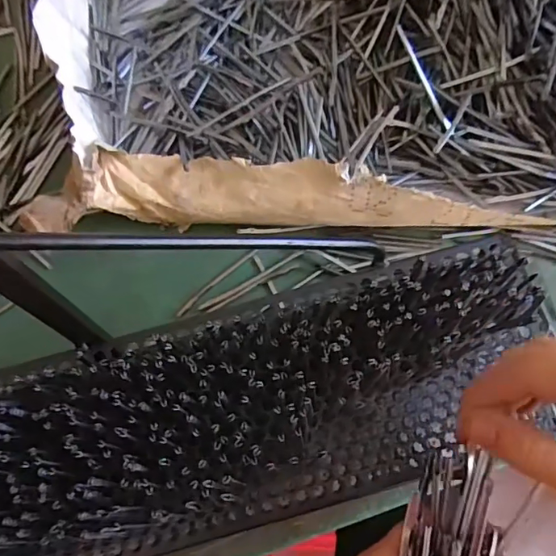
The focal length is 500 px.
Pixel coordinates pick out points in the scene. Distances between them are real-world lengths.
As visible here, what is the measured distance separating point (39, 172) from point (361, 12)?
349mm

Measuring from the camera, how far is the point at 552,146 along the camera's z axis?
0.441 meters

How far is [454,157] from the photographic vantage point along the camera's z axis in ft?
1.466

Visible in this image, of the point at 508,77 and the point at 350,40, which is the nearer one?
the point at 508,77

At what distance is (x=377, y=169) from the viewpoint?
1.489 feet

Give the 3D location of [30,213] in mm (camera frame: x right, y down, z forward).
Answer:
(-202, -50, 408)

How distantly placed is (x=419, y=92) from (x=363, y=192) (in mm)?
112

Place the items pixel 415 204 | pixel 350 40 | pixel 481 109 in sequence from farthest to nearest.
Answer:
pixel 350 40, pixel 481 109, pixel 415 204

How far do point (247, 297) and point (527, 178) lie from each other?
0.872 feet

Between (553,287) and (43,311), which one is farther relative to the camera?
(553,287)

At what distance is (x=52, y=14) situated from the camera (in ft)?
1.531

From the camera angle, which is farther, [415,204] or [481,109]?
[481,109]

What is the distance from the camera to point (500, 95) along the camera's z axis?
45.3 centimetres

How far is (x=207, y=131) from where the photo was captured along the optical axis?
46.3 centimetres

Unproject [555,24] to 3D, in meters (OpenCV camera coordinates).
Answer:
(0.222, -0.198, 0.436)

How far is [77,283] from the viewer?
43.8 centimetres

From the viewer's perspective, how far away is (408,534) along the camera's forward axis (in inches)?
9.33

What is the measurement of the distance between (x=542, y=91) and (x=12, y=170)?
467mm

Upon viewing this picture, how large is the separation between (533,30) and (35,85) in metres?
0.455

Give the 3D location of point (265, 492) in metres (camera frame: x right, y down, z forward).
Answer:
(-0.008, 0.138, 0.301)

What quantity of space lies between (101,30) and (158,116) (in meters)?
0.124

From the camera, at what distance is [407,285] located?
1.008 ft

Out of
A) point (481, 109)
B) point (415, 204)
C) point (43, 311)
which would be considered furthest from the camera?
point (481, 109)
